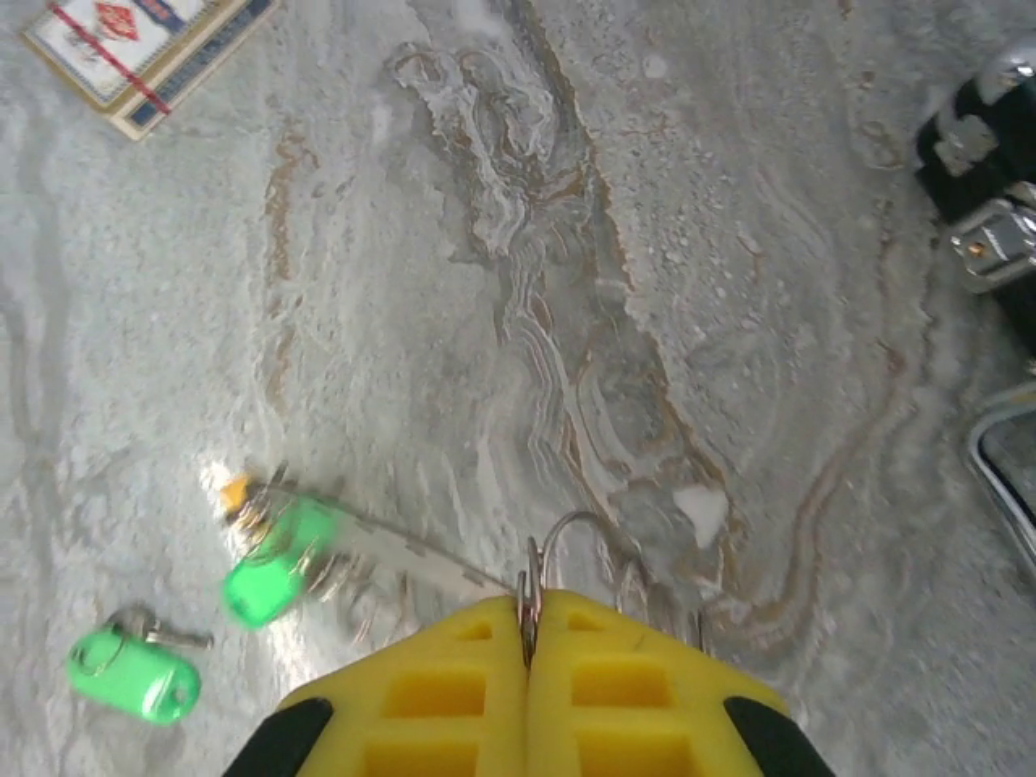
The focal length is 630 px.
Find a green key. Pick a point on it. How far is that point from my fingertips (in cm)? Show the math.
Where the fingertips would meet: at (527, 628), depth ~ 9.3 cm
Green key: at (123, 672), depth ~ 22.5 cm
Ahead = object depth - fingertip depth = 22.5 - 9.3 = 13.2 cm
Right of the fingertips ~ -14.4 cm
Down from the fingertips ~ 6.6 cm
Total distance = sqrt(ahead**2 + right**2 + down**2) = sqrt(13.2**2 + (-14.4)**2 + 6.6**2) = 20.6 cm
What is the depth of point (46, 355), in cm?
25.4
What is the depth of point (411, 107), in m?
0.263
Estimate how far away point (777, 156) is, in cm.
25.0
